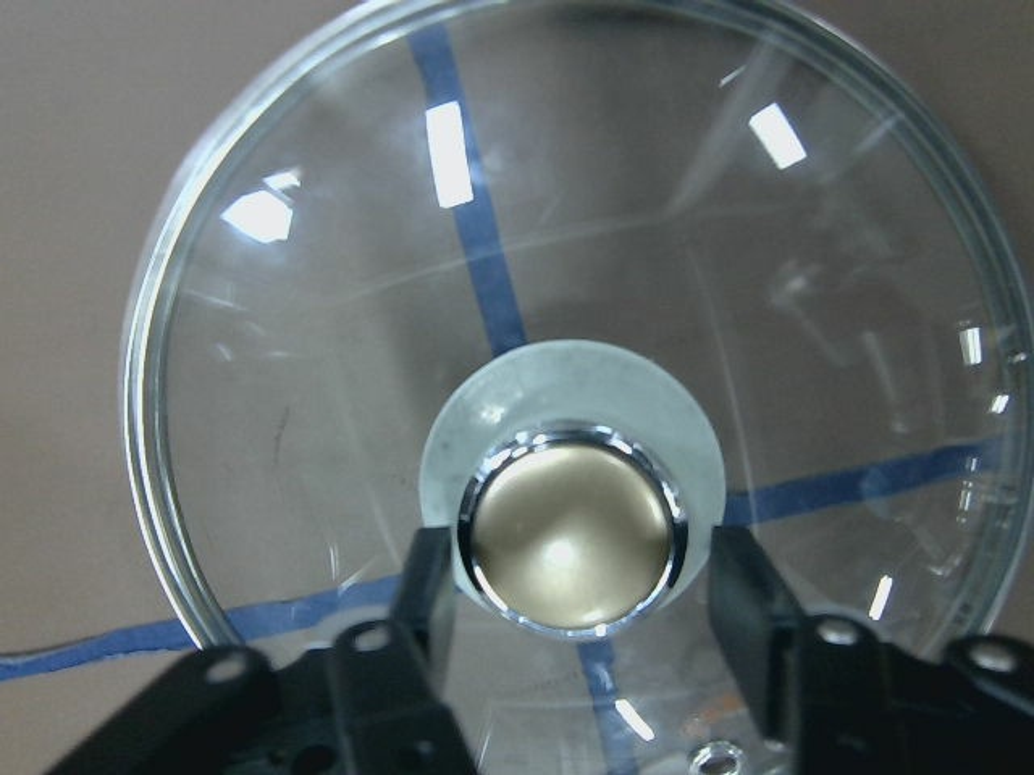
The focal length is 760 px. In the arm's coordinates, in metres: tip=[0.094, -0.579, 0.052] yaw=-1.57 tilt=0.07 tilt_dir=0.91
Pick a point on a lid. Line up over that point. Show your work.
Lid: pixel (575, 283)
Going straight down, the gripper lands at: (584, 568)
Offset right in the picture: about -0.002 m
Offset up in the picture: about 0.058 m
Picture right, in the arm's axes = (cos(yaw), sin(yaw)) = (cos(-1.57), sin(-1.57)) = (0.001, -1.000)
Picture up, in the arm's axes = (-sin(yaw), cos(yaw)) = (1.000, 0.001)
Move = offset right * picture right + offset up * picture up = -0.002 * (0.001, -1.000) + 0.058 * (1.000, 0.001) = (0.058, 0.002) m
Goal = tip + move = (0.094, -0.579) + (0.058, 0.002) = (0.152, -0.577) m
Length of the move = sqrt(0.058^2 + 0.002^2) = 0.058 m
Lined up before the move (within 0.02 m)? 0.058 >= 0.02, so no
